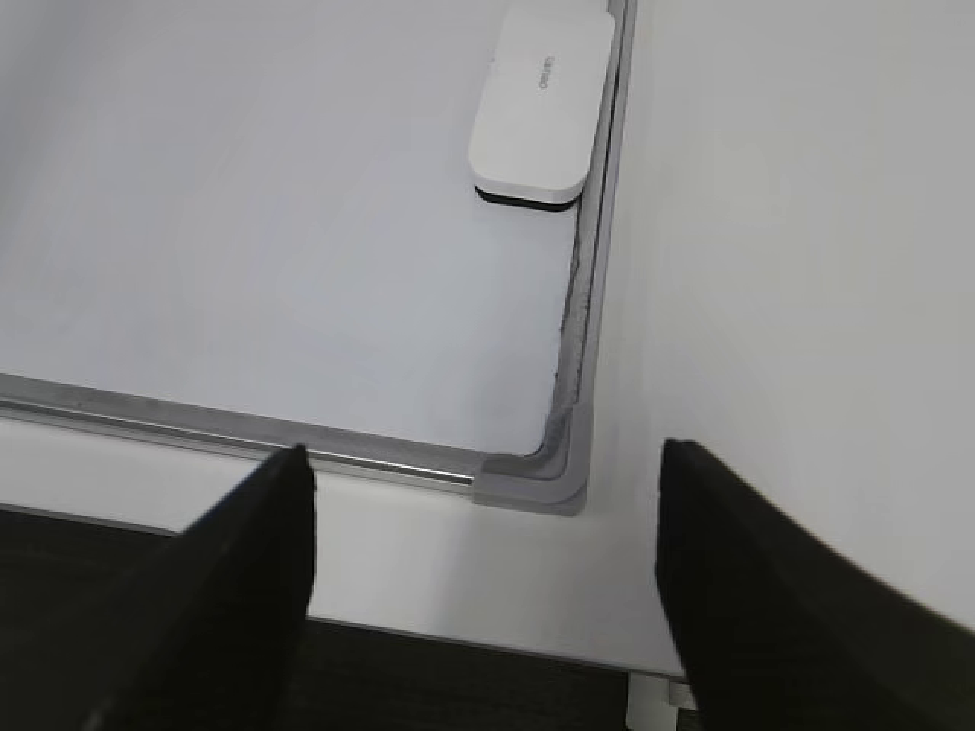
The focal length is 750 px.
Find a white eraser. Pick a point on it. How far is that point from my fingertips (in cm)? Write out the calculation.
Where the fingertips would meet: at (483, 494), depth ~ 12.1 cm
White eraser: at (533, 137), depth ~ 38.8 cm
Forward = object depth - fingertip depth = 38.8 - 12.1 = 26.7 cm
Right of the fingertips ~ 2.3 cm
Down from the fingertips ~ -12.9 cm
Distance = sqrt(forward**2 + right**2 + down**2) = sqrt(26.7**2 + 2.3**2 + (-12.9)**2) = 29.7 cm
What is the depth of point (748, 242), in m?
0.39
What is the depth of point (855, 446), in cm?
33.1
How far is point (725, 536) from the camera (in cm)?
9.0
